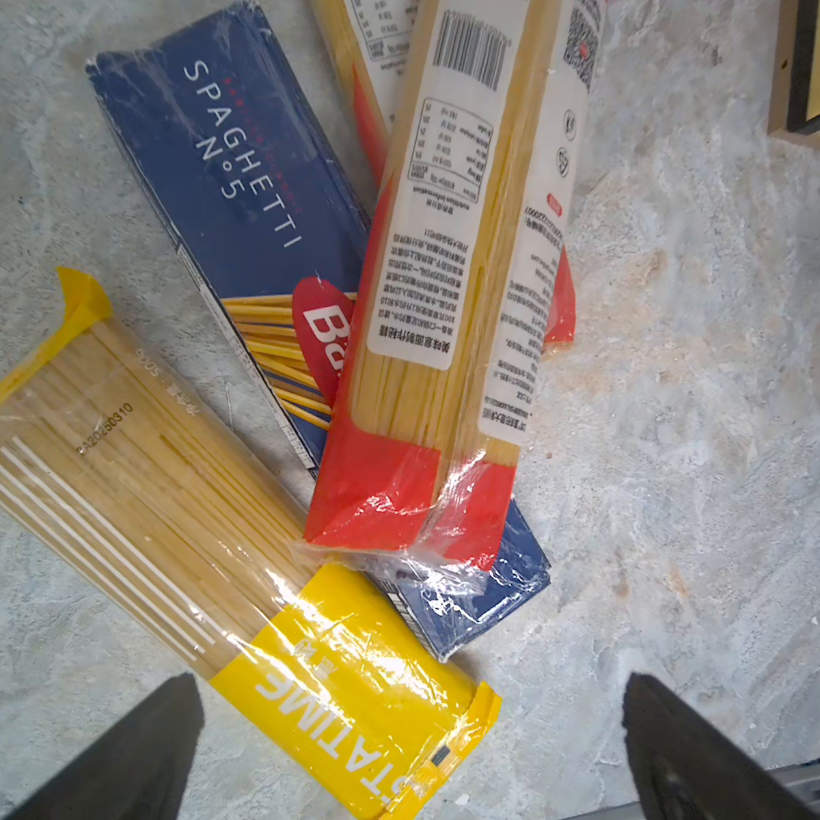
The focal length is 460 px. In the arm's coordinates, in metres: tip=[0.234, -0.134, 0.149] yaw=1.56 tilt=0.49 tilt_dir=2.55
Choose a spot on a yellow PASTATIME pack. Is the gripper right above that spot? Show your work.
Yellow PASTATIME pack: pixel (372, 713)
Going straight down, the gripper lands at: (354, 546)
Offset right in the image ≈ 0.011 m
Offset up in the image ≈ -0.083 m
Image right, in the arm's axes = (cos(yaw), sin(yaw)) = (cos(1.56), sin(1.56)) = (0.011, 1.000)
Image up, in the arm's axes = (-sin(yaw), cos(yaw)) = (-1.000, 0.011)
Move = offset right × image right + offset up × image up = 0.011 × (0.011, 1.000) + (-0.083) × (-1.000, 0.011) = (0.083, 0.010) m
Target = tip + move = (0.234, -0.134) + (0.083, 0.010) = (0.317, -0.124) m
Distance to move = √(0.083² + 0.010²) = 0.084 m
Lined up (within 0.02 m)? 0.084 ≥ 0.02, so no
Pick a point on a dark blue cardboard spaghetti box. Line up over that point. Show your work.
Dark blue cardboard spaghetti box: pixel (203, 104)
Going straight down, the gripper lands at: (354, 546)
Offset right in the image ≈ -0.053 m
Offset up in the image ≈ 0.159 m
Image right, in the arm's axes = (cos(yaw), sin(yaw)) = (cos(1.56), sin(1.56)) = (0.011, 1.000)
Image up, in the arm's axes = (-sin(yaw), cos(yaw)) = (-1.000, 0.011)
Move = offset right × image right + offset up × image up = -0.053 × (0.011, 1.000) + 0.159 × (-1.000, 0.011) = (-0.160, -0.051) m
Target = tip + move = (0.234, -0.134) + (-0.160, -0.051) = (0.074, -0.185) m
Distance to move = √((-0.160)² + (-0.051)²) = 0.168 m
Lined up before moving (within 0.02 m)? 0.168 ≥ 0.02, so no
